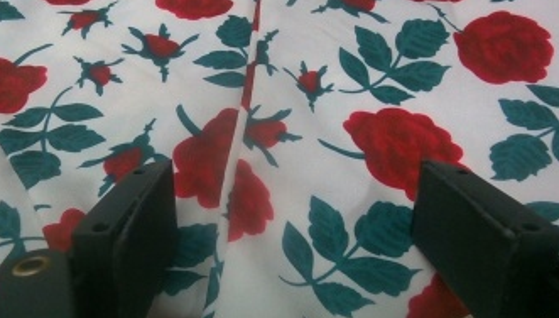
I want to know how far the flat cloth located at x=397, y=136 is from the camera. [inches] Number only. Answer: 4.8
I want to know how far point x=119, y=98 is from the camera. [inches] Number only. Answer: 4.9
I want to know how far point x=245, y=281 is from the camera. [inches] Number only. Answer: 3.2
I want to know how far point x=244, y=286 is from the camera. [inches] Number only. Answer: 3.2
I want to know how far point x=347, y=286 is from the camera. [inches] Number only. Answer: 3.2
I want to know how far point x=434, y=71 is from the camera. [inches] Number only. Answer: 5.3
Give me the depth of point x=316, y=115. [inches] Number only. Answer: 4.9
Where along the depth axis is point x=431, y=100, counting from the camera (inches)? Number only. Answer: 5.1
